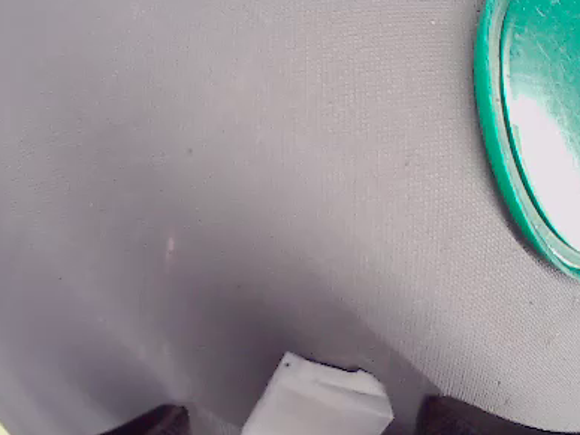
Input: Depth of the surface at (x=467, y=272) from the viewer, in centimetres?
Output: around 7.6 cm
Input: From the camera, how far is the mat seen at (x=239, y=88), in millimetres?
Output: around 76 mm
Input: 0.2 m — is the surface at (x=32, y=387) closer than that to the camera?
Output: yes
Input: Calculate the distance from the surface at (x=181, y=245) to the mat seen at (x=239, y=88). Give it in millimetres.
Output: around 32 mm
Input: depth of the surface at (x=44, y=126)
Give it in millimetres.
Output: around 80 mm
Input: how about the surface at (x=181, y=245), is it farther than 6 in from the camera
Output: no
